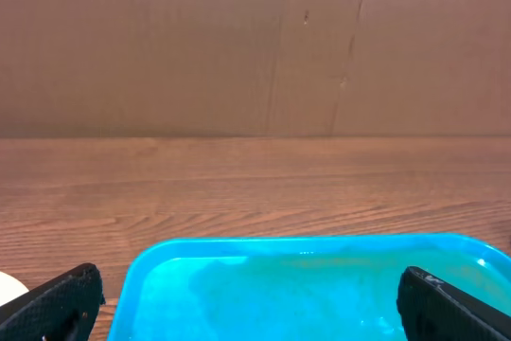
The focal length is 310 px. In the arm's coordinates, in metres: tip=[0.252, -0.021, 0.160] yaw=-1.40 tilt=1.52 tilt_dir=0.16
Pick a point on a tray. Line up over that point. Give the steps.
Tray: pixel (298, 288)
Spot straight below the gripper: below the image
Gap right in the image ≈ 0.062 m
Gap up in the image ≈ 0.143 m
Image right, in the arm's axes = (cos(yaw), sin(yaw)) = (cos(-1.40), sin(-1.40)) = (0.170, -0.985)
Image up, in the arm's axes = (-sin(yaw), cos(yaw)) = (0.985, 0.170)
Move = gap right × image right + gap up × image up = 0.062 × (0.170, -0.985) + 0.143 × (0.985, 0.170) = (0.151, -0.037) m
Target = tip + move = (0.252, -0.021) + (0.151, -0.037) = (0.403, -0.058) m
Distance to move = √(0.151² + (-0.037)²) = 0.155 m
Lined up before moving (within 0.02 m)? 0.155 ≥ 0.02, so no
